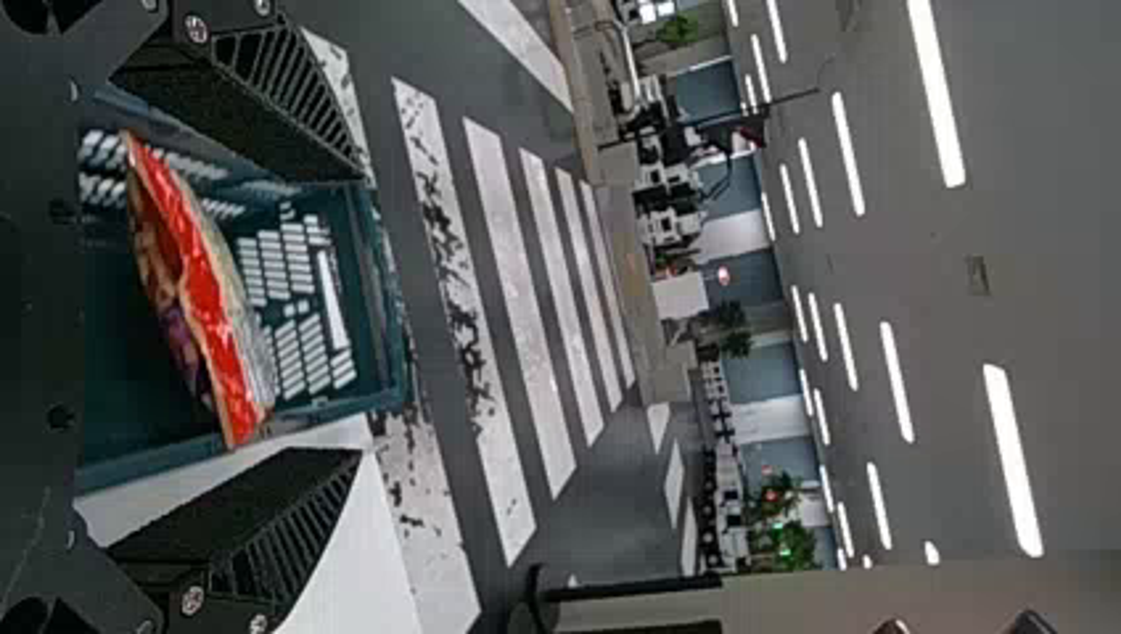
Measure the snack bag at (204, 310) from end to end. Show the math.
Real span ≈ 17.5 cm
Edge pixels: (126, 132), (257, 430)
Span in the image = sqrt((257 - 126)^2 + (430 - 132)^2) = 326 px
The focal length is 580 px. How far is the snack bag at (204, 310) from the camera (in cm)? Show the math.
Depth = focal length * real span / span in the image = 580 * 17.5 / 326 = 31.1 cm
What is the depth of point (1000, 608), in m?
2.290
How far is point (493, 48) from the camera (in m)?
4.006
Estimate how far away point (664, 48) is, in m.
13.470
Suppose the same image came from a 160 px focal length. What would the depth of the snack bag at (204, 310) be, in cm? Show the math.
Depth = focal length * real span / span in the image = 160 * 17.5 / 326 = 8.6 cm
